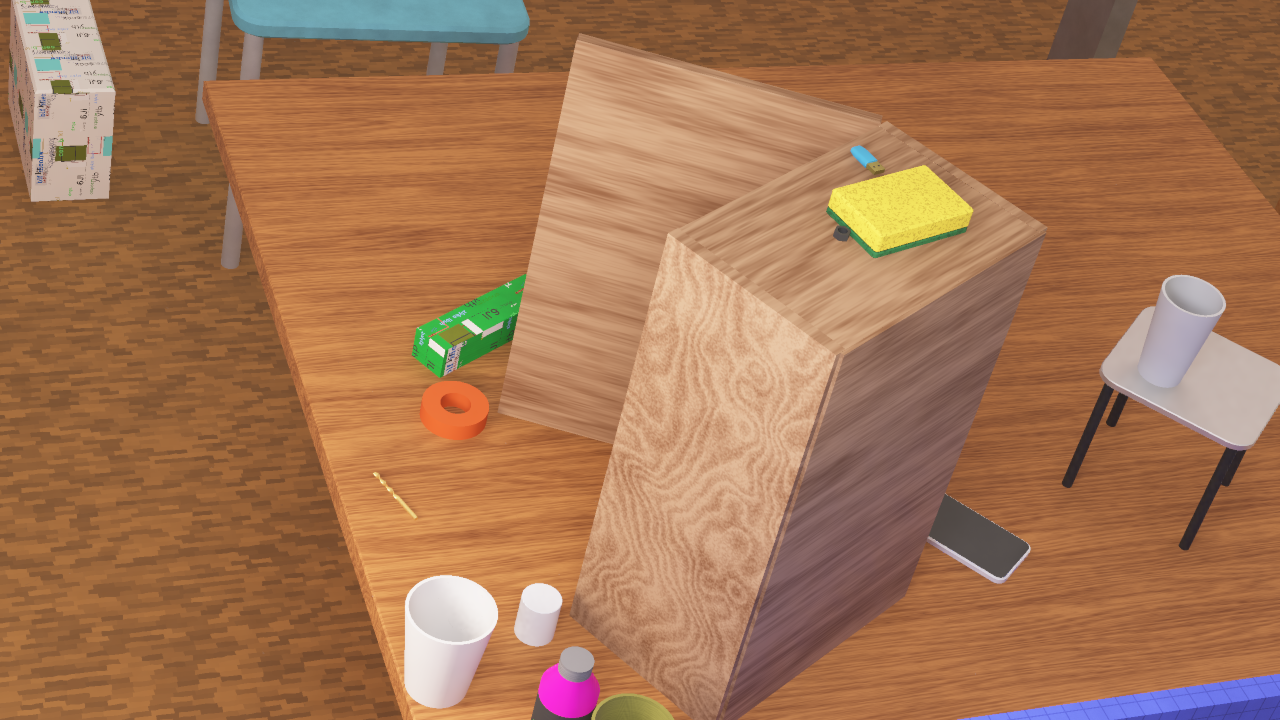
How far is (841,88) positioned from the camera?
3029 mm

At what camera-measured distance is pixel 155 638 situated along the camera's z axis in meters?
3.032

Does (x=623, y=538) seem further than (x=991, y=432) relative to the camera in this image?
No

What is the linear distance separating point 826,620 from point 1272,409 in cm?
56.4

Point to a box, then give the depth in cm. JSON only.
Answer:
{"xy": [469, 329], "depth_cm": 245.4}

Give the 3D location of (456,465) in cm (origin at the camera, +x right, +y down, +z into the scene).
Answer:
(-18.5, 10.6, 235.1)

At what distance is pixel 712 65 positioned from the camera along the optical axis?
4.339 m

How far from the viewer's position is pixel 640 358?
201.3cm

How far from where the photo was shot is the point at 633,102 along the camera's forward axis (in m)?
2.156

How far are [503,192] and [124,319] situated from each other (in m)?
0.995

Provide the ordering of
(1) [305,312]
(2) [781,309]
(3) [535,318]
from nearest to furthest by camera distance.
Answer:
(2) [781,309] → (3) [535,318] → (1) [305,312]

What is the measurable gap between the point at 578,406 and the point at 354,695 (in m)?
0.802

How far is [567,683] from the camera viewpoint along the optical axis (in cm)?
202.7

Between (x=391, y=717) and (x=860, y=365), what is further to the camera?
(x=391, y=717)

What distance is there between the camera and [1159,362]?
2.391 metres

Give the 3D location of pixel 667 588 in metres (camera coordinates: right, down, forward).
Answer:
(0.025, 0.206, 2.108)

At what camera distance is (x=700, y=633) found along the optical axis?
2101 millimetres

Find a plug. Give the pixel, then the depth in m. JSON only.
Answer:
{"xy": [867, 160], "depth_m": 2.057}

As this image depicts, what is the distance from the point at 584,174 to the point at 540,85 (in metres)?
0.705
